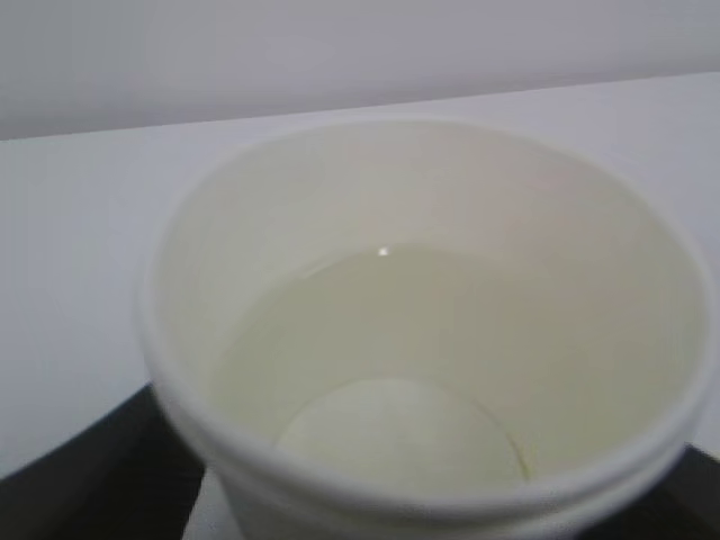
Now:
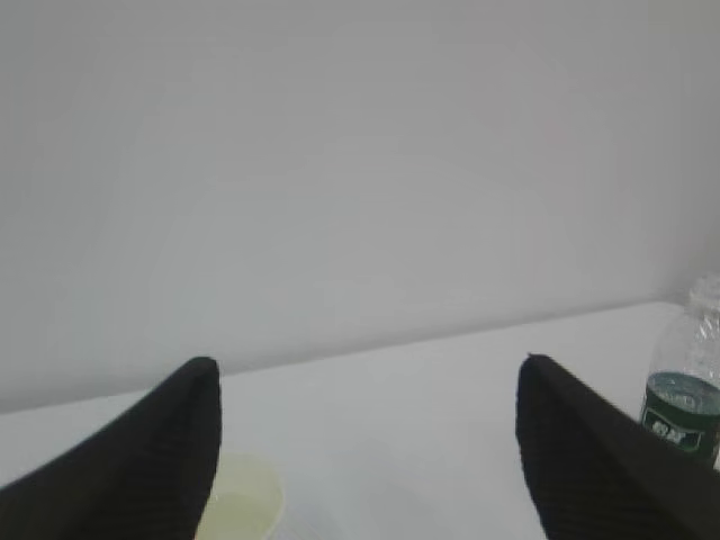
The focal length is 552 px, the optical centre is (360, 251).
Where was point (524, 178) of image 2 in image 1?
out of view
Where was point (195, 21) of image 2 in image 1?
out of view
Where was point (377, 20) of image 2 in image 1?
out of view
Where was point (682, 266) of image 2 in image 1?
out of view
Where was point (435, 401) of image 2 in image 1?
out of view
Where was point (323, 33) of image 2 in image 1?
out of view
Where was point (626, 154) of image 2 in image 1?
out of view
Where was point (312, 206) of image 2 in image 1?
out of view
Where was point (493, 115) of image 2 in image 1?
out of view
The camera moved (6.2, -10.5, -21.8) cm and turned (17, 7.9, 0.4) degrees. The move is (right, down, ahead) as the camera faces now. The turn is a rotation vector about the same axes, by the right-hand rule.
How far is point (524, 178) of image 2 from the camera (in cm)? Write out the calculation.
Match in image 1: out of view, so can't triangulate
Depth: about 56.5 cm
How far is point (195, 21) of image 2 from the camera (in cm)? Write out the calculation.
Match in image 1: out of view, so can't triangulate
Depth: about 39.7 cm
